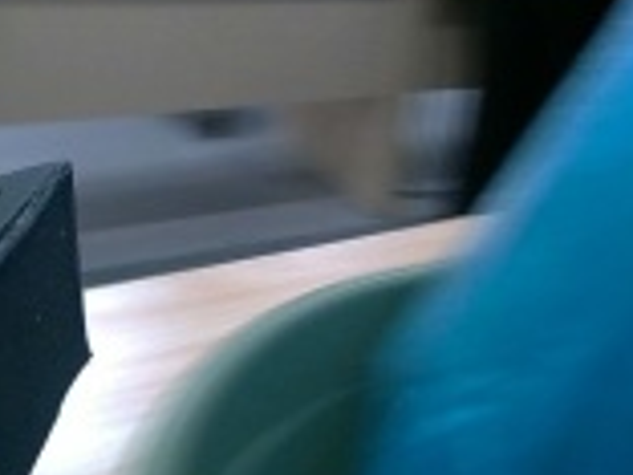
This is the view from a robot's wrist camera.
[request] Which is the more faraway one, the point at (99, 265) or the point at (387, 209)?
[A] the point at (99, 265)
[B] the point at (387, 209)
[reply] B
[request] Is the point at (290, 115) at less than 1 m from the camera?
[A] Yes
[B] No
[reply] B
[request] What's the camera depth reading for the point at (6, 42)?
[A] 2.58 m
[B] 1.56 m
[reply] B
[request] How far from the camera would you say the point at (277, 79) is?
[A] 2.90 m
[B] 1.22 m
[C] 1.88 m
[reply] C
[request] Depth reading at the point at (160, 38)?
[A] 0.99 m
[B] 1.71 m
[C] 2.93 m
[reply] B
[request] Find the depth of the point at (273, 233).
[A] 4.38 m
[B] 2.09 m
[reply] B
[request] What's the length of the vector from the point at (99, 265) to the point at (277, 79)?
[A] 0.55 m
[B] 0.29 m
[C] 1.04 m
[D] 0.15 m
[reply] A
